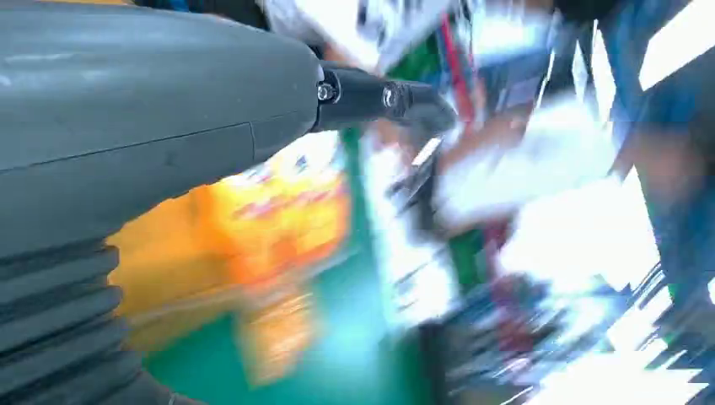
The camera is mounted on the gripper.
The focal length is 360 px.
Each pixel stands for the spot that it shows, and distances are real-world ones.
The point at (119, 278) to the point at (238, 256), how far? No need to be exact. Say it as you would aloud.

fourteen centimetres

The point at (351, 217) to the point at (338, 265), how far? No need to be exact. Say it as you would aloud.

eleven centimetres

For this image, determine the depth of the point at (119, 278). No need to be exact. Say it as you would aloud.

thirty-one centimetres

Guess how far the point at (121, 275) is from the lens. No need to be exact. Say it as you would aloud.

thirty-one centimetres

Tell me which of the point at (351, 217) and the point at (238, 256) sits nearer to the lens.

the point at (238, 256)

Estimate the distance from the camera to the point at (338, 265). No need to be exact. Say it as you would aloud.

sixty-seven centimetres

